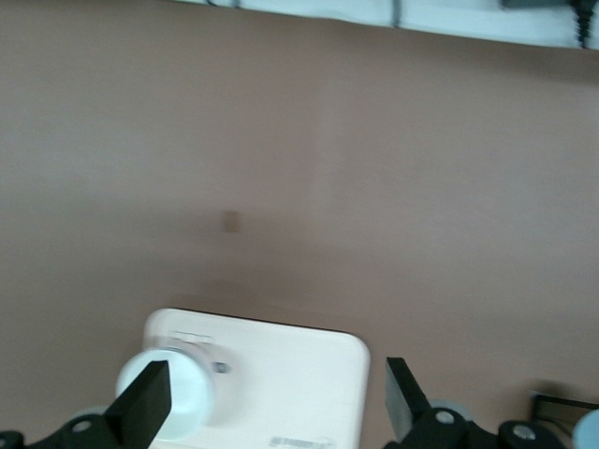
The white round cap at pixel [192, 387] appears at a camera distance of 49 centimeters.
